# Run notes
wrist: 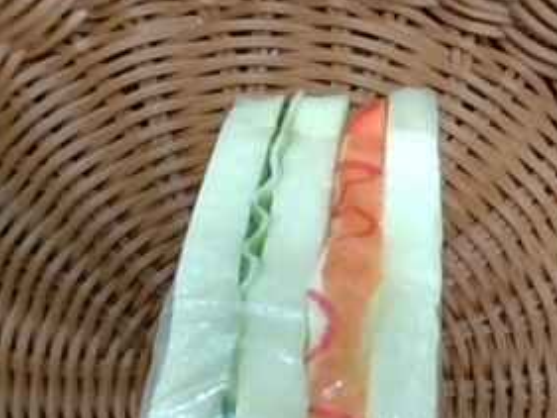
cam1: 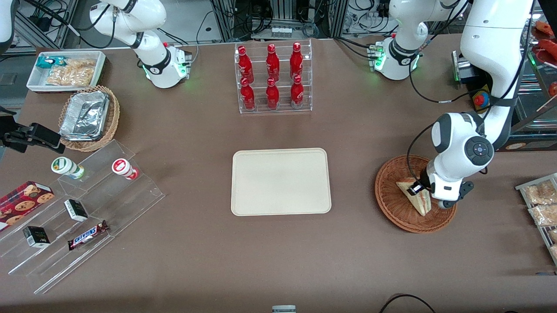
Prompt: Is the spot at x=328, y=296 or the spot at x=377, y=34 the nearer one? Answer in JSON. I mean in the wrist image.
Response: {"answer": "spot at x=328, y=296"}

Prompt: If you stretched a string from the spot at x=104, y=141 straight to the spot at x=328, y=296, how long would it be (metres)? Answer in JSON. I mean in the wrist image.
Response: {"answer_m": 0.109}

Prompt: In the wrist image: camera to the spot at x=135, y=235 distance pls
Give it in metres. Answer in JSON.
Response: {"answer_m": 0.220}

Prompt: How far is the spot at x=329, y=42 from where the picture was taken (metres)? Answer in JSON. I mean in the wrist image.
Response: {"answer_m": 0.213}

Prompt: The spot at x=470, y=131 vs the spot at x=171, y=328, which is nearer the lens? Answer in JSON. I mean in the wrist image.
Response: {"answer": "spot at x=171, y=328"}

